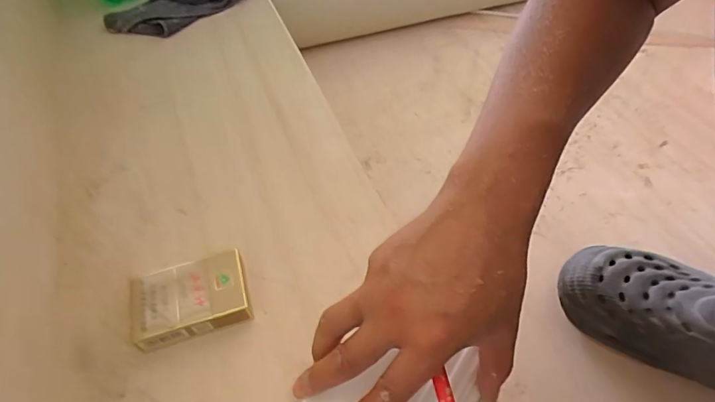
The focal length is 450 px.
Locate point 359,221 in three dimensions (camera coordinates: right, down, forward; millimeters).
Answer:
(2, 19, 418)

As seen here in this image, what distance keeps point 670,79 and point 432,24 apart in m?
0.43

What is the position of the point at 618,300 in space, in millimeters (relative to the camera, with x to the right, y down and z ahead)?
(272, 104, 472)

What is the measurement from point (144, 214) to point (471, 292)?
32.1 centimetres

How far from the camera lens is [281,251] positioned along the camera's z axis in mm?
400

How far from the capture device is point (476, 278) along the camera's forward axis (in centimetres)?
25.8

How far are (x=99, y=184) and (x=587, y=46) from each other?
445mm

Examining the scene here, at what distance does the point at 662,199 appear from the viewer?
618mm

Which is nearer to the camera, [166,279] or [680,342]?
[166,279]

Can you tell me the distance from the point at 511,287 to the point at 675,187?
1.674 feet

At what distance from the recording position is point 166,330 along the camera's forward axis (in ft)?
1.10

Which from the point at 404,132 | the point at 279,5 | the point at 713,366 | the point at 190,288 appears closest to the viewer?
the point at 190,288

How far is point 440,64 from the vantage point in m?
0.83

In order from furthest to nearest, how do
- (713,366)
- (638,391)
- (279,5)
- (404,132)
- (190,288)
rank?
(279,5), (404,132), (638,391), (713,366), (190,288)

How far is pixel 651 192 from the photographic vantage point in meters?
0.63

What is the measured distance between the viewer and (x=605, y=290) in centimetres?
47.9

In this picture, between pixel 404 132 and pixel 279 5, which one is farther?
pixel 279 5

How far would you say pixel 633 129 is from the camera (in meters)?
0.69

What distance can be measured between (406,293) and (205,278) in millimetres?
176

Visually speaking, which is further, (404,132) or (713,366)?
(404,132)

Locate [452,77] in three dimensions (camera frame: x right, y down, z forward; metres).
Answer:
(0.172, -0.223, 0.814)

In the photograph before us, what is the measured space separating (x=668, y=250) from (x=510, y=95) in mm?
426

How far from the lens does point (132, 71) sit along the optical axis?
565 mm
